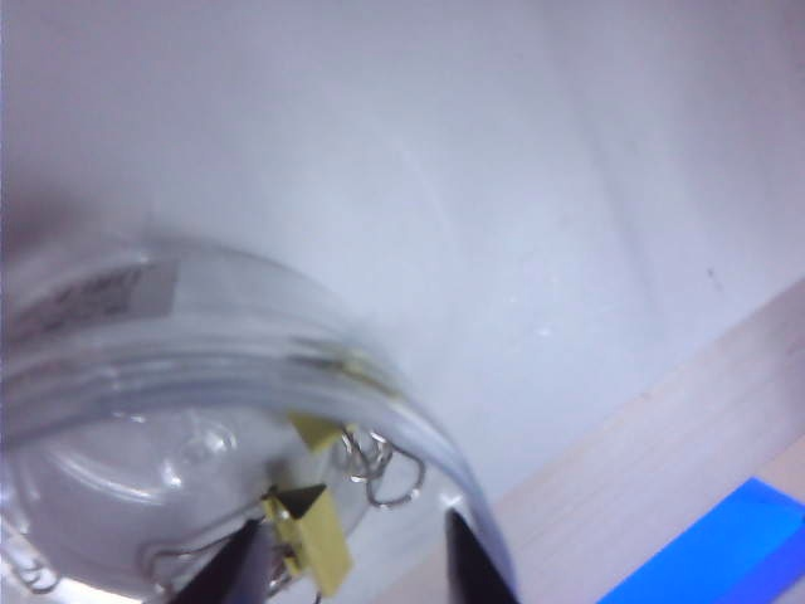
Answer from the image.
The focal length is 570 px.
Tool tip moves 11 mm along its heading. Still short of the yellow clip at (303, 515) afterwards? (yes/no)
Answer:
Yes.
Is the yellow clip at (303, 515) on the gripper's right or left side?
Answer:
Left, no doubt.
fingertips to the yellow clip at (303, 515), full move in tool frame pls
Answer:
Move 15 mm to the left, 23 mm down and 23 mm forward.
